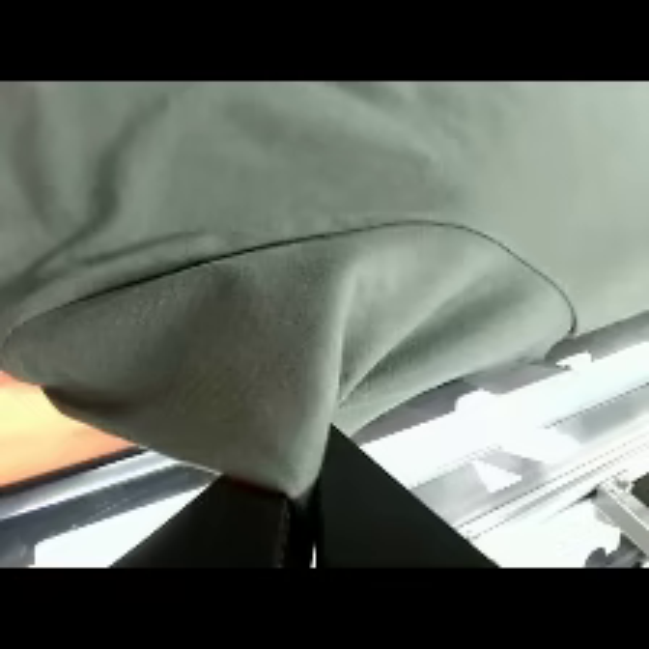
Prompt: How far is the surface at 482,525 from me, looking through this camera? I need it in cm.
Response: roughly 47.6 cm

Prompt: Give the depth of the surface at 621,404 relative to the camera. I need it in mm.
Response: roughly 530 mm

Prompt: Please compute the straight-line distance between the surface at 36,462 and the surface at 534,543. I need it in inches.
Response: roughly 14.8 in

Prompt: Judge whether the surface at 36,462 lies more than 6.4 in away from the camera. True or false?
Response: true

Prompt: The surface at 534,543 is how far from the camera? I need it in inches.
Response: roughly 20.2 in

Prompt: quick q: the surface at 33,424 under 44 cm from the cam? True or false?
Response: true

